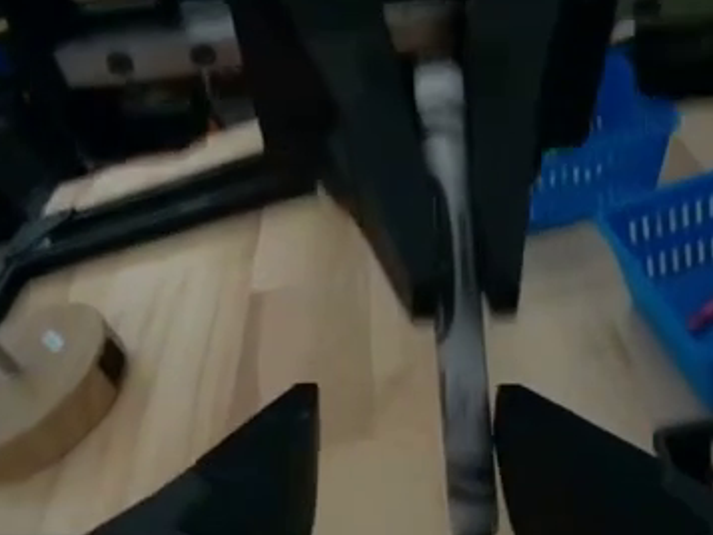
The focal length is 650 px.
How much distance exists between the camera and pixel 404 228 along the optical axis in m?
0.102

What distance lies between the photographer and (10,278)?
59.3cm

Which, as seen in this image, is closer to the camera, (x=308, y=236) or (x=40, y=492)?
(x=40, y=492)

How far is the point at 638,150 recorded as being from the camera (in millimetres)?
390

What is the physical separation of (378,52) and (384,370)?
280 millimetres

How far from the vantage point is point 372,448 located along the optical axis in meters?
0.339

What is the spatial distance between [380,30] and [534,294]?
0.292 meters

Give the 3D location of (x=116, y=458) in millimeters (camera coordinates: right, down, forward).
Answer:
(-149, 119, 395)

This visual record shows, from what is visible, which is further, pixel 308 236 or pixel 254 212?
pixel 254 212

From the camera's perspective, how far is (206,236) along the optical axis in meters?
0.568

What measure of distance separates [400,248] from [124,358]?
407mm

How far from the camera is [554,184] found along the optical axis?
40.4 centimetres

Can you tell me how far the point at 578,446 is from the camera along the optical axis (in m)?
0.080

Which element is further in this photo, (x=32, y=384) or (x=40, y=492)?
(x=32, y=384)

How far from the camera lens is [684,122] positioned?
0.473 m

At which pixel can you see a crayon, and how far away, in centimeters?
[454,320], 10.1 centimeters

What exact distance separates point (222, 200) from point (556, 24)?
481mm

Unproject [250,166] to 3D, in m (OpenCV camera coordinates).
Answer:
(-0.098, -0.093, 0.604)
